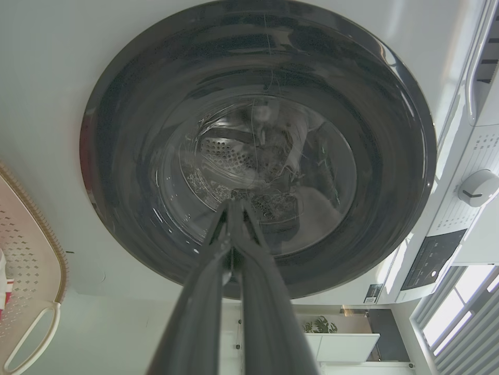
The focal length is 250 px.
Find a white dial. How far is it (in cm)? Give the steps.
Pixel: (480, 187)
Opposite edges: (469, 176), (490, 200)
Apparent size = √((490 - 469)² + (200 - 176)²) = 32 px
Actual size ≈ 4.5 cm
Distance from the camera = focal length × actual size / apparent size = 250 × 4.5 / 32 = 35.2 cm
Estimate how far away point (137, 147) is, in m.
0.355
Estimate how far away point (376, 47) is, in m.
0.248
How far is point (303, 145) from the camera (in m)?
0.372
